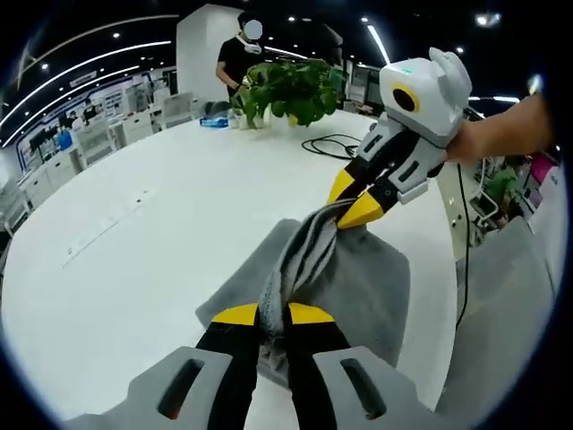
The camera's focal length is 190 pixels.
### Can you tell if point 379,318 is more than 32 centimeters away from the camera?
no

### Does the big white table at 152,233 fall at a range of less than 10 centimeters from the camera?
no

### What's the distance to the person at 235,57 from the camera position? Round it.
105 centimeters

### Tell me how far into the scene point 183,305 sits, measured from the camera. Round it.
18 centimeters

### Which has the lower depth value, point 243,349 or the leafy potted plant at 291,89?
point 243,349

